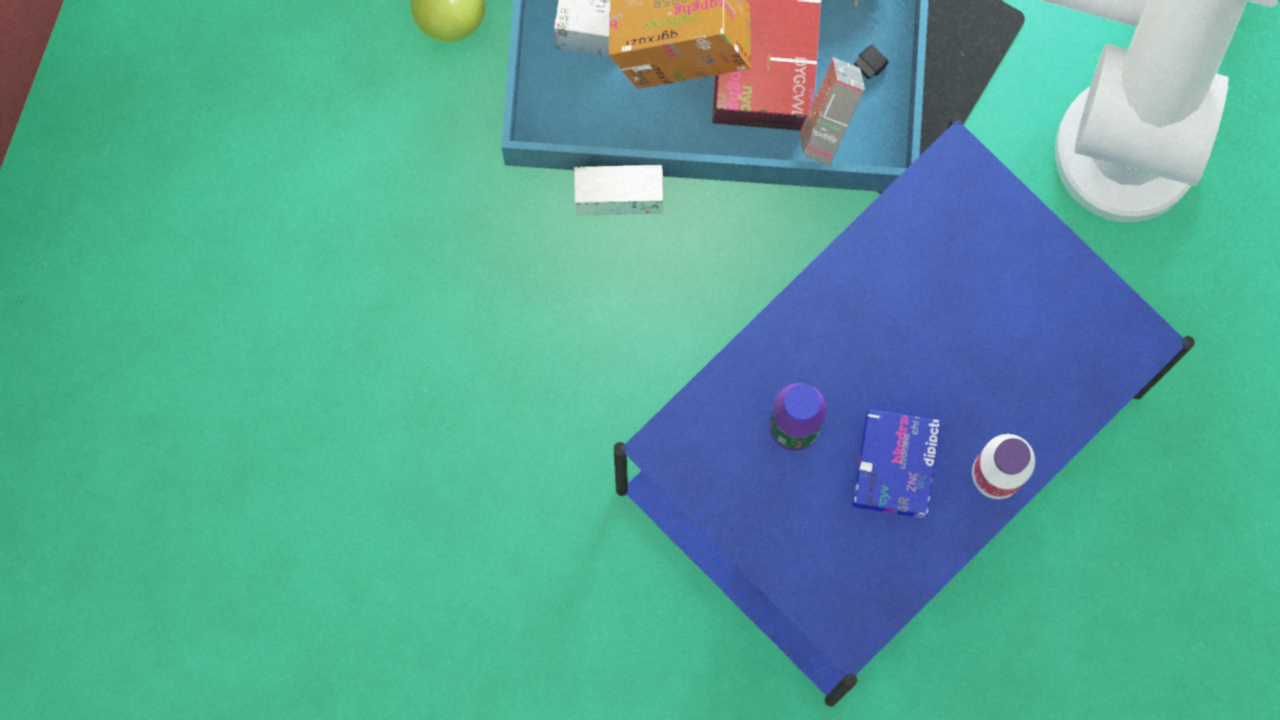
Note to self: check how much farther the plug at 871,62 is from the camera than the bottle at 1003,466. Answer in a sentence. From the camera, the plug at 871,62 is more distant than the bottle at 1003,466 by 1.5ft.
How far away from the viewer does pixel 716,75 sit? Answer in a sentence. From the look of it, pixel 716,75 is 9.9ft from the camera.
Checking: how far is pixel 1155,120 from my camera right now? Answer in a sentence. The camera sees pixel 1155,120 at a depth of 9.3ft.
What's the distance to the box at 618,190 from the camera position? Answer in a sentence. The distance between the lens and the box at 618,190 is 9.8ft.
